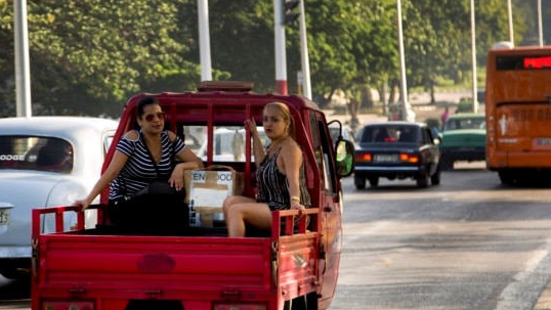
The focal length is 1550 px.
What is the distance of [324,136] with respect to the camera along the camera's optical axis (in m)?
10.8

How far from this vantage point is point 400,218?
24.7m

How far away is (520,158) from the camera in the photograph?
32672 millimetres

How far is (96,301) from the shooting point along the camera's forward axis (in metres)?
8.38

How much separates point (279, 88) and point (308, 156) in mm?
29754

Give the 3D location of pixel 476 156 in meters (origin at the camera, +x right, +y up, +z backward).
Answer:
(5.41, -0.03, -41.58)

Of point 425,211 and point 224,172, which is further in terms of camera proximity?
point 425,211

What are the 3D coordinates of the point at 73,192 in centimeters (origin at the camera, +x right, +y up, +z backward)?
(-181, -34, -1389)

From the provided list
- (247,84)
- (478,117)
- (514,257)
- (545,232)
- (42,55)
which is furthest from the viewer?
(42,55)

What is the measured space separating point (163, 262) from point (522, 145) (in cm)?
2503

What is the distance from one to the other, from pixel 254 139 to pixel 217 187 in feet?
1.26

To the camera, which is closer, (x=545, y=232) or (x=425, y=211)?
(x=545, y=232)

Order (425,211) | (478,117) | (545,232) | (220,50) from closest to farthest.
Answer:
1. (545,232)
2. (425,211)
3. (478,117)
4. (220,50)

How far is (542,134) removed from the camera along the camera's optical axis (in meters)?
32.6

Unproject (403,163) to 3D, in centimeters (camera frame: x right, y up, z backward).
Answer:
(276, -18, -3351)

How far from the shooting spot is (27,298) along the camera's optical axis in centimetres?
1439

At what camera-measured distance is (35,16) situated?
190 ft

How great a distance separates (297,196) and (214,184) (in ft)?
2.31

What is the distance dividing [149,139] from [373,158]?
79.3 ft

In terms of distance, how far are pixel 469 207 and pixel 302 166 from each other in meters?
18.1

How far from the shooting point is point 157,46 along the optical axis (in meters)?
66.3

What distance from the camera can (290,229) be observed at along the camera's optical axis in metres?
8.83

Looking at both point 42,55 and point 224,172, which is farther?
point 42,55
